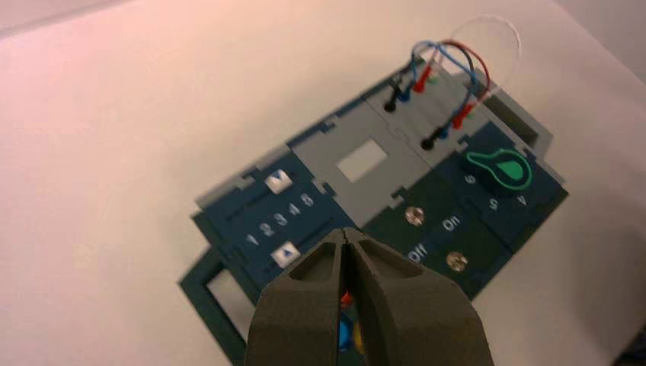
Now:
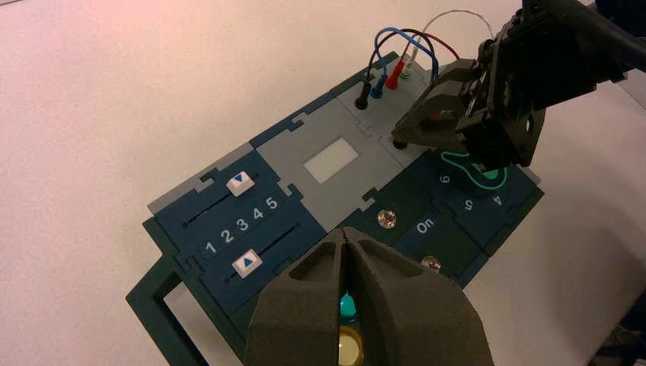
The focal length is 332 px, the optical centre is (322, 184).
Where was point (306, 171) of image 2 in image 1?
[339, 171]
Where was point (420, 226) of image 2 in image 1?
[446, 223]
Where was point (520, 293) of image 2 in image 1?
[544, 291]
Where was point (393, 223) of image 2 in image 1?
[420, 220]
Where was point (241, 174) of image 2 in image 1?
[279, 172]
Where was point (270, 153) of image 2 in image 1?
[305, 153]
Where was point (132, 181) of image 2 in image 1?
[174, 179]
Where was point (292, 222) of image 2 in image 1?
[326, 217]
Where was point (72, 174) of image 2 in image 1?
[122, 172]
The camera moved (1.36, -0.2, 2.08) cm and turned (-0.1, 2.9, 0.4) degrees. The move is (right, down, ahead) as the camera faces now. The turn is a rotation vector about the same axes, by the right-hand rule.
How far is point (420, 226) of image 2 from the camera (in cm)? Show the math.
In image 1: (446, 223)
Lens distortion: small
Without the rotation = (446, 223) rotated by (0.1, -2.9, -0.4) degrees = (427, 221)
Parallax in x = 427 - 420 = 7 px, too small to triangulate
Estimated depth ≈ 29.2 cm
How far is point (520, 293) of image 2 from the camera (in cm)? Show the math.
In image 1: (544, 291)
Lens distortion: small
Without the rotation = (544, 291) rotated by (0.1, -2.9, -0.4) degrees = (521, 286)
Parallax in y = 286 - 293 = -7 px, too small to triangulate
Estimated depth ≈ 37.5 cm
